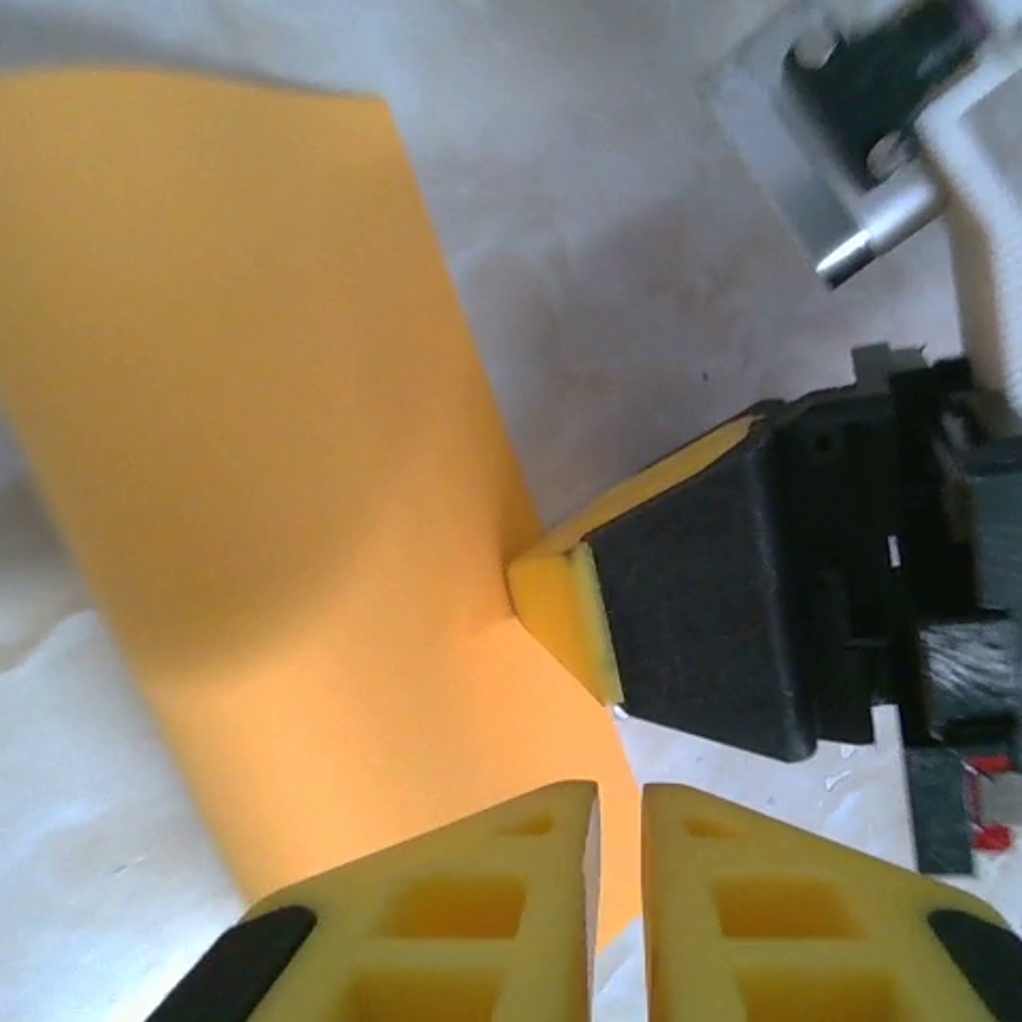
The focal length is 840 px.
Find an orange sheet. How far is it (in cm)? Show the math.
Pixel: (205, 297)
Opposite edges: (91, 582), (504, 433)
Size in pixels = √((504 − 91)² + (582 − 433)²) = 439 px
Real size ≈ 8.2 cm
Depth = focal length × real size ÷ size in pixels = 840 × 8.2 ÷ 439 = 15.7 cm
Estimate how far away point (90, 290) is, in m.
0.141
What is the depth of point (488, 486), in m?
0.182
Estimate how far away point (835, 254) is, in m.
0.131
